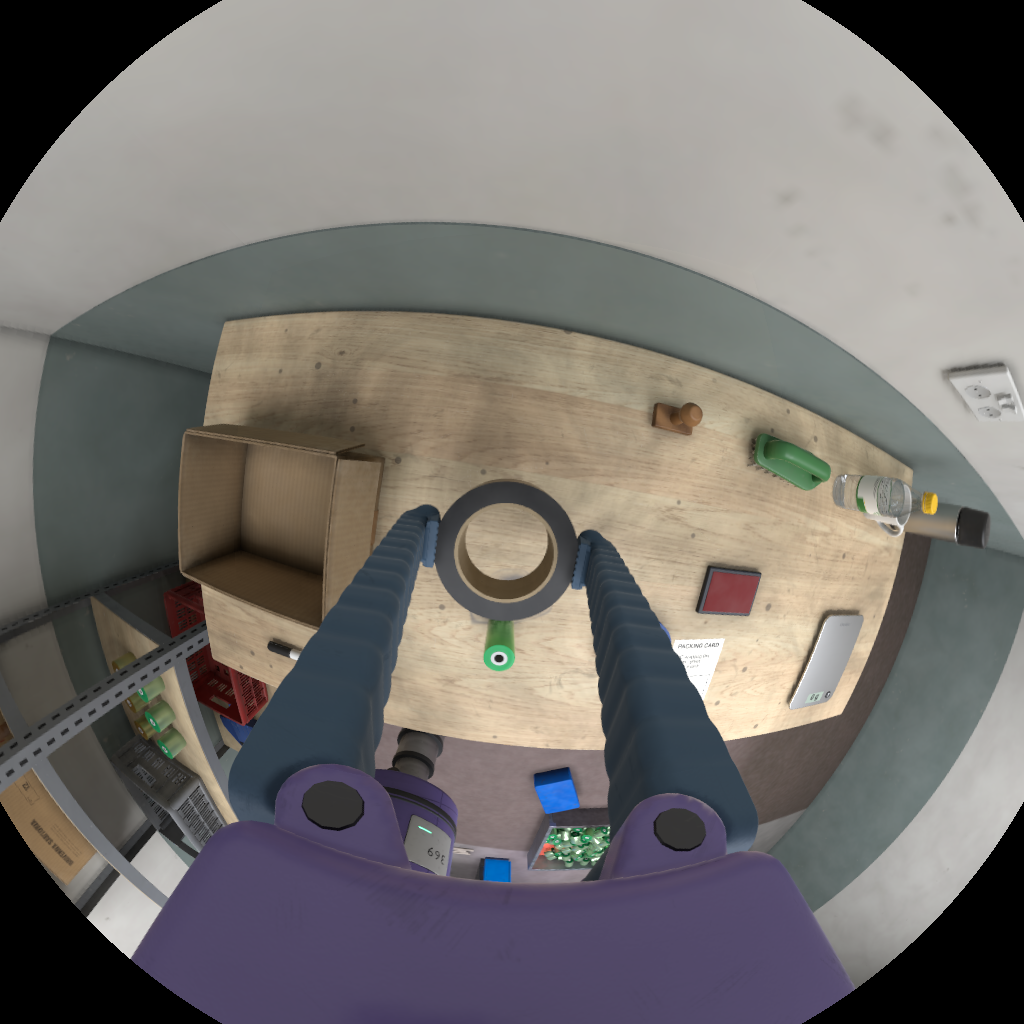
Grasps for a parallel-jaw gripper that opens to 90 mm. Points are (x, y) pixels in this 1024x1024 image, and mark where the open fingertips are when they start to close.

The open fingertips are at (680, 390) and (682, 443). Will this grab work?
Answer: Yes

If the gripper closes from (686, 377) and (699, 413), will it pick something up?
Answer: No

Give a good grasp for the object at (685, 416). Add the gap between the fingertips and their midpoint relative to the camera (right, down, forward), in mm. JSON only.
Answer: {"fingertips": [[676, 398], [687, 436]], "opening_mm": 50, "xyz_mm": [214, -119, 399]}

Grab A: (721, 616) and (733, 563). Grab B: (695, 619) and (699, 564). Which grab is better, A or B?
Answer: A

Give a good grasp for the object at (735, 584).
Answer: [[721, 617], [736, 563]]

